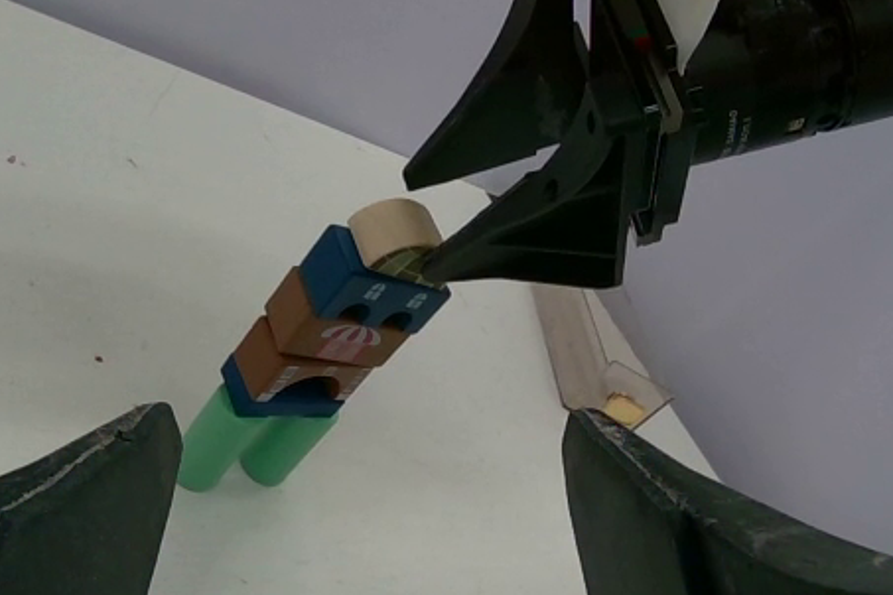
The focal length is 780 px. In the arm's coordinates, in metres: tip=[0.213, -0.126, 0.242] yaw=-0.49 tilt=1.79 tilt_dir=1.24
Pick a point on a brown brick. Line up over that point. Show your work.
Brown brick: at (334, 339)
Going straight down, the gripper lands: below the picture
Gap right in the picture: about 0.041 m
Gap up in the picture: about 0.172 m
Picture right, in the arm's axes = (cos(yaw), sin(yaw)) = (cos(-0.49), sin(-0.49)) = (0.882, -0.471)
Picture up, in the arm's axes = (-sin(yaw), cos(yaw)) = (0.471, 0.882)
Move = gap right * picture right + gap up * picture up = 0.041 * (0.882, -0.471) + 0.172 * (0.471, 0.882) = (0.117, 0.132) m
Goal = tip + move = (0.213, -0.126) + (0.117, 0.132) = (0.330, 0.006) m
Distance to move = sqrt(0.117^2 + 0.132^2) = 0.176 m
Lined up before moving (within 0.02 m)? 0.176 >= 0.02, so no
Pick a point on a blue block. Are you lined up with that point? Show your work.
Blue block: at (345, 290)
Going straight down, the gripper lands: below the picture
Gap right in the picture: about 0.028 m
Gap up in the picture: about 0.161 m
Picture right, in the arm's axes = (cos(yaw), sin(yaw)) = (cos(-0.49), sin(-0.49)) = (0.882, -0.471)
Picture up, in the arm's axes = (-sin(yaw), cos(yaw)) = (0.471, 0.882)
Move = gap right * picture right + gap up * picture up = 0.028 * (0.882, -0.471) + 0.161 * (0.471, 0.882) = (0.101, 0.129) m
Goal = tip + move = (0.213, -0.126) + (0.101, 0.129) = (0.314, 0.003) m
Distance to move = sqrt(0.101^2 + 0.129^2) = 0.164 m
Lined up (within 0.02 m)? 0.164 >= 0.02, so no
